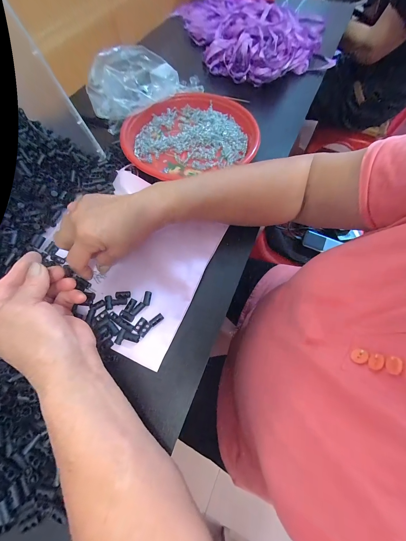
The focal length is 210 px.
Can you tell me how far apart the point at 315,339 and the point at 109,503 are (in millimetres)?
207

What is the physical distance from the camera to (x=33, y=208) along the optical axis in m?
0.309

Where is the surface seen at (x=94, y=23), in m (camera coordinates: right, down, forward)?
(-0.254, -0.575, 0.491)

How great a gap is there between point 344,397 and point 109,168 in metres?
0.428

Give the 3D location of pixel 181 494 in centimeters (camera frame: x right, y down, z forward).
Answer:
(-1.9, 19.6, 18.4)

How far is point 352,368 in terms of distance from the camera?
0.165m

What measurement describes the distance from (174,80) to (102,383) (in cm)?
51.2

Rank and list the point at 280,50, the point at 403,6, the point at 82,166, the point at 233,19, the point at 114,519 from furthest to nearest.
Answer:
the point at 403,6 > the point at 233,19 > the point at 280,50 > the point at 82,166 > the point at 114,519

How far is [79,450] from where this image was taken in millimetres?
159

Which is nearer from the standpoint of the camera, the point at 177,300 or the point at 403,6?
the point at 177,300

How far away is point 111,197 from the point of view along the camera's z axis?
25.2 cm

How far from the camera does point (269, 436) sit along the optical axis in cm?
20.4

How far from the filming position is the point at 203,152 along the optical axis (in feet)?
1.234

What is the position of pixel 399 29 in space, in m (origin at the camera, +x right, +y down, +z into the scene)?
(0.583, -0.717, 0.627)

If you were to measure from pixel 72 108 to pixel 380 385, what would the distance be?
46.2cm

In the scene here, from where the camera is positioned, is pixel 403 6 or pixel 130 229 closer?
pixel 130 229

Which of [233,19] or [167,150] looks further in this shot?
[233,19]

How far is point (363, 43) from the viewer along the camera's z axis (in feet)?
2.039

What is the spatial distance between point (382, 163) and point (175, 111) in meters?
0.386

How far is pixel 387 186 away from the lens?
0.195 metres

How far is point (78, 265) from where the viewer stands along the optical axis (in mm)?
252

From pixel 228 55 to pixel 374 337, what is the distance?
2.005ft

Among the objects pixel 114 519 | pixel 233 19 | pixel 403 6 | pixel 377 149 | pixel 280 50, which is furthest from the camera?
pixel 403 6
